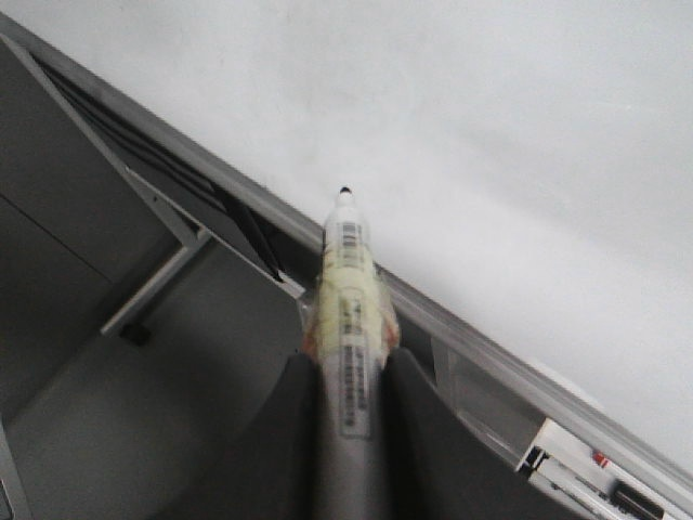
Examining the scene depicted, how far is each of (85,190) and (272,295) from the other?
473 millimetres

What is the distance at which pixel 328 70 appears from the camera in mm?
303

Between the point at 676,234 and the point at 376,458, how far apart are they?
18.4 centimetres

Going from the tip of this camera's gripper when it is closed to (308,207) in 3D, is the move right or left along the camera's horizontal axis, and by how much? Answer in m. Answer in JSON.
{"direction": "left", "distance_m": 0.030}

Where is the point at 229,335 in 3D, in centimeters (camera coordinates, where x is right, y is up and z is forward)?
(-29.4, -20.9, 128.0)

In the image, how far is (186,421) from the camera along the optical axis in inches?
47.27

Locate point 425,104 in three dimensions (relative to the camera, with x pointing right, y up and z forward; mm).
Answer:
(38, 73, 271)

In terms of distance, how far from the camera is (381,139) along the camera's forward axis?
29.6 cm

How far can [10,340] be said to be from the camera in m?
1.154

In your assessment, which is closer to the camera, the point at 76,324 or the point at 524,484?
the point at 524,484

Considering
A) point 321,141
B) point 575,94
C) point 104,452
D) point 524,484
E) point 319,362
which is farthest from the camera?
point 104,452

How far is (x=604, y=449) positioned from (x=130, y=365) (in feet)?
4.034

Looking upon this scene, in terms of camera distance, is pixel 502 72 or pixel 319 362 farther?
pixel 502 72

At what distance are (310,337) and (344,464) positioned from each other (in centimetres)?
3.9

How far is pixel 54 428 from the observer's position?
4.112ft

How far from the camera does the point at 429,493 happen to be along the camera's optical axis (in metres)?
0.066

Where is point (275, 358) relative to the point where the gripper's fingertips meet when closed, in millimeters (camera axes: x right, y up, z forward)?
(-175, -222, 1113)

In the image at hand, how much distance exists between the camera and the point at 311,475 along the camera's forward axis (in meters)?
0.088

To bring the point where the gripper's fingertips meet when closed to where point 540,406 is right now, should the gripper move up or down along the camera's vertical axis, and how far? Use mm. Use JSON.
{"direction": "down", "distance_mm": 53}

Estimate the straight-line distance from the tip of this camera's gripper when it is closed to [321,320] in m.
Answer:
0.018

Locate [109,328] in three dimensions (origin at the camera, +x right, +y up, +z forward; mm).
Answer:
(-597, -199, 1324)

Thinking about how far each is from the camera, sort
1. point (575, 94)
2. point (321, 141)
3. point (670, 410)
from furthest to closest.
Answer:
point (321, 141) → point (670, 410) → point (575, 94)

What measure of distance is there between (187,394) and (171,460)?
0.142m

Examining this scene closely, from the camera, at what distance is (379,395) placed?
0.103 meters

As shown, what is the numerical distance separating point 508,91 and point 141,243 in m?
1.187

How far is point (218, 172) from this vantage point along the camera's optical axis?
397 millimetres

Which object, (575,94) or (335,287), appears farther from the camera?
(575,94)
